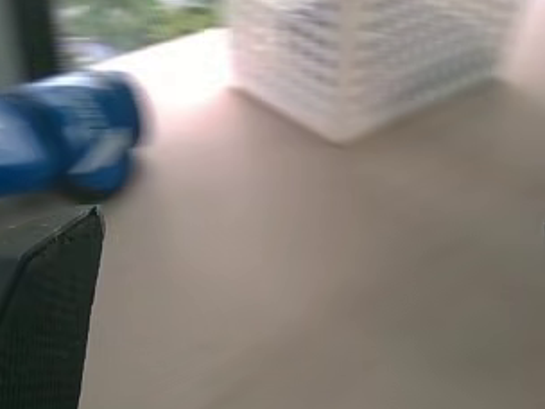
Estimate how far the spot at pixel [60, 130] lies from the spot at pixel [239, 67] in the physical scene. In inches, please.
approximately 8.8 in
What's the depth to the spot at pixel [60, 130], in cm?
approximately 43.8 cm
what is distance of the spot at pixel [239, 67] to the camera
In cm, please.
approximately 61.9 cm
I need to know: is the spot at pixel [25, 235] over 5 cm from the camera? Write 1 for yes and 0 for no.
1
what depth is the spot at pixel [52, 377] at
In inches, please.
approximately 3.1 in
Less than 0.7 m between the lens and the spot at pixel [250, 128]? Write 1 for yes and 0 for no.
1
